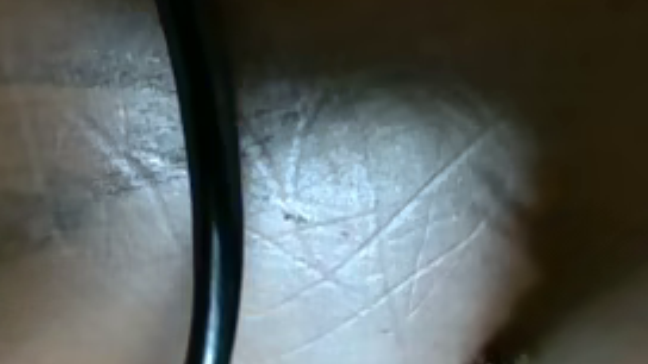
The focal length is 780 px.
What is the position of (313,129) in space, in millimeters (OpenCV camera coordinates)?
(-1, -5, 75)

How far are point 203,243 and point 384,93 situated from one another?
0.026m

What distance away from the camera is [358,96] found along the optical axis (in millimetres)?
73

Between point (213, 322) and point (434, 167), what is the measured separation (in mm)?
32

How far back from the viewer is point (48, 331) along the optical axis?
3.69 inches

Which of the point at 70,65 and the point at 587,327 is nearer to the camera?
the point at 70,65

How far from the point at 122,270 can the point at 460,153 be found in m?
0.039

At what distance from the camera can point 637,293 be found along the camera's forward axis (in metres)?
0.089

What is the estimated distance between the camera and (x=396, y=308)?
0.297ft

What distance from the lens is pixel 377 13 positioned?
0.225ft

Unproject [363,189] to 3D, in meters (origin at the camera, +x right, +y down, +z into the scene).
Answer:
(0.004, 0.001, 0.080)

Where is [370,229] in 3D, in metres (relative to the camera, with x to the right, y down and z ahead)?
(0.005, 0.005, 0.083)

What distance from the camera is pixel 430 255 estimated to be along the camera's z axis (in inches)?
3.36

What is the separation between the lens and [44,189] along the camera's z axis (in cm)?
8.0

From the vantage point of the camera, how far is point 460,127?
0.248 ft

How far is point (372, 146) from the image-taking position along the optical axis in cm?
7.7

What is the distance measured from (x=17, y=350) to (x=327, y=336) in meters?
0.040
